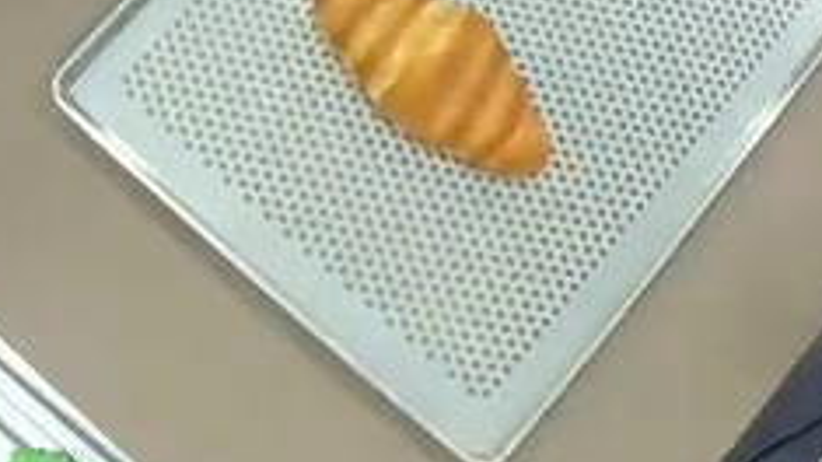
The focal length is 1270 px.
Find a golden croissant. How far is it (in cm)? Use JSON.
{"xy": [421, 50], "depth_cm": 63.0}
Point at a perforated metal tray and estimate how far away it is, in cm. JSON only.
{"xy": [459, 285], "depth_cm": 65.8}
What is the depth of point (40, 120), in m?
0.647
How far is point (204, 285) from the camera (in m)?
0.643
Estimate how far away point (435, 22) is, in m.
0.635
